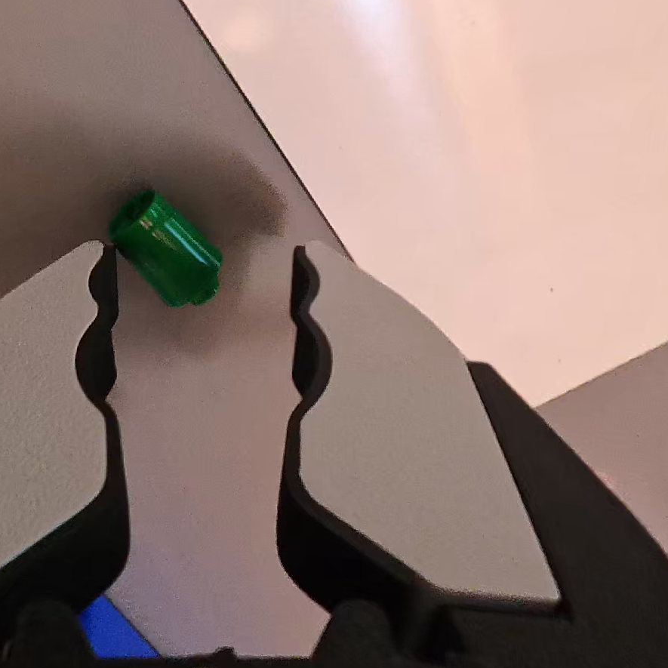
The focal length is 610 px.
**How far off is the small green marker cap at (167,250) from whoever took this picture in centimeters? Tell me briefly.**
Close to 13.1 centimetres.

**Which has the larger depth value, point (285,373) or point (649,329)? Tell me briefly.**
That would be point (649,329).

**Point (47,589) — depth in centimeters? Tell me briefly.**
I'd say 6.5 centimetres.

**Straight-line distance, point (47,589) to the small green marker cap at (167,250) in centimeters? Tell me briefly.**
That's roughly 8.2 centimetres.

**Tell me if point (474,56) is farther away than point (574,152).**
No.

**Between point (546,312) and point (490,51), what's closest to the camera? Tell me briefly.**
Point (490,51), it seems.

